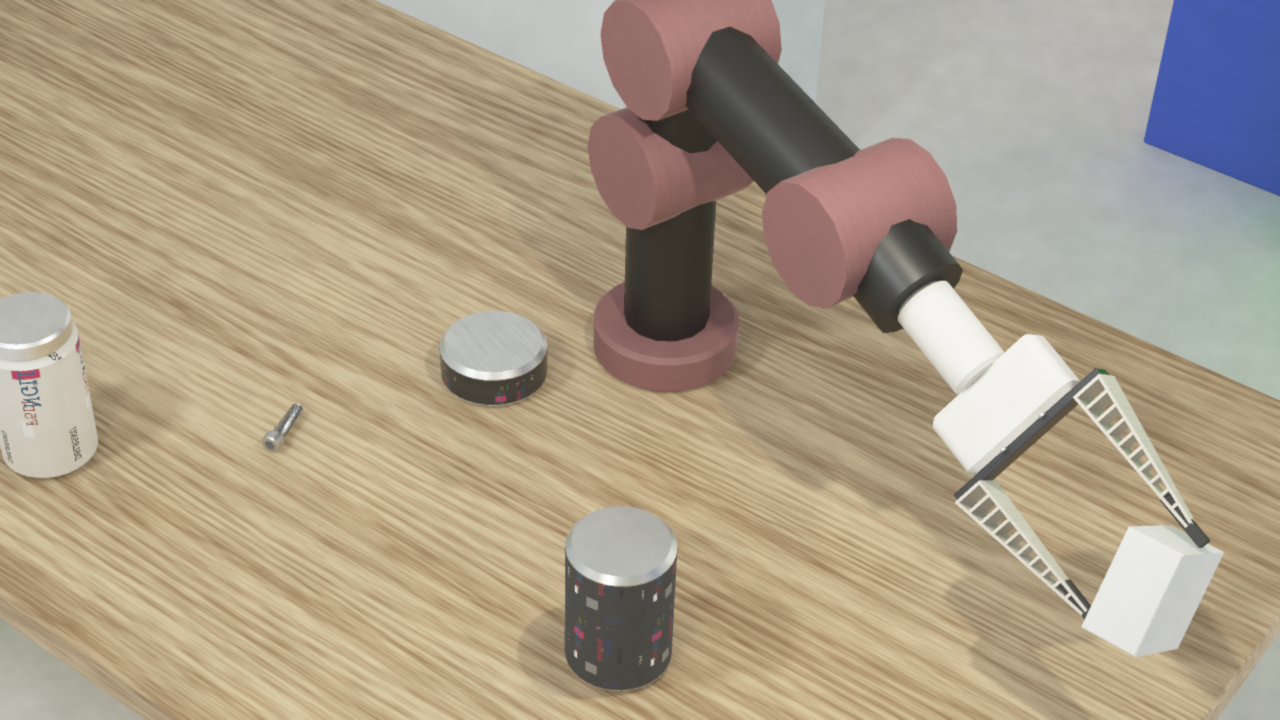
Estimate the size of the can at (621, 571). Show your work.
Actual size ≈ 12.6 cm
Edge pixels: (621, 506), (621, 690)
Apparent size = 690 − 506 = 184 px
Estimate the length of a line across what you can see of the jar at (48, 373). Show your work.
Actual size ≈ 13.9 cm
Edge pixels: (48, 477), (49, 295)
Apparent size = √((49 − 48)² + (477 − 295)²) = 182 px
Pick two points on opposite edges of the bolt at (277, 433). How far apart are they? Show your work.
Actual size ≈ 4.4 cm
Edge pixels: (266, 449), (299, 405)
Apparent size = √((299 − 266)² + (449 − 405)²) = 55 px
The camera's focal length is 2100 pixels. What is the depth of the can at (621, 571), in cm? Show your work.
Distance = focal length × actual size / apparent size = 2100 × 12.6 / 184 = 143.8 cm
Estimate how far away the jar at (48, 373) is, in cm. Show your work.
Distance = focal length × actual size / apparent size = 2100 × 13.9 / 182 = 160.4 cm
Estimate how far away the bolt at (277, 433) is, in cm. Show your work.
Distance = focal length × actual size / apparent size = 2100 × 4.4 / 55 = 168.0 cm
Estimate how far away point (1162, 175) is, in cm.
322.3
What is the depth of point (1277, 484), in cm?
160.8
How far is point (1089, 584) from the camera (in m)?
1.520
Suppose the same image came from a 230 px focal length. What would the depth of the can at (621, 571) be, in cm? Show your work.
Distance = focal length × actual size / apparent size = 230 × 12.6 / 184 = 15.8 cm
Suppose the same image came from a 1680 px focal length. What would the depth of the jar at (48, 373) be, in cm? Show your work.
Distance = focal length × actual size / apparent size = 1680 × 13.9 / 182 = 128.3 cm
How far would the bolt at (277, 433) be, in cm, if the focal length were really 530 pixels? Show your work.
Distance = focal length × actual size / apparent size = 530 × 4.4 / 55 = 42.4 cm
